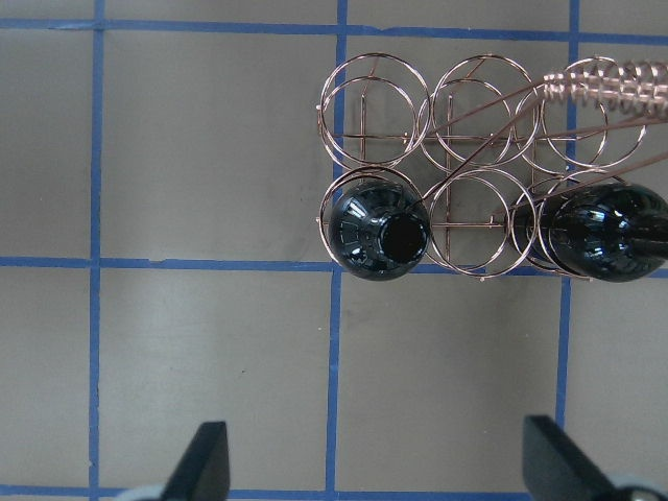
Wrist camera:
(1) How much distance separates the camera from the spot at pixel (526,268)?
Solution: About 495 millimeters.
(2) What's the range from the camera to the spot at pixel (136,451)?
Solution: About 495 millimeters.
(3) Need to know how much deeper the spot at pixel (620,134) is than the spot at pixel (643,106).
Solution: About 325 millimeters.
(4) How far from the camera would you say the spot at pixel (176,403) is?
Solution: About 494 millimeters.
(5) Now find how far the spot at pixel (176,403) is from the spot at pixel (136,451).
Solution: About 66 millimeters.
(6) In the actual world, the spot at pixel (266,343) is how far from the spot at pixel (234,268)?
Solution: About 84 millimeters.
(7) Using depth, how far is the spot at pixel (526,268) from the spot at pixel (643,106)?
Solution: About 344 millimeters.
(8) Taking 400 millimeters as the threshold, is the spot at pixel (234,268) beyond it from the camera? True or false?
Solution: True.
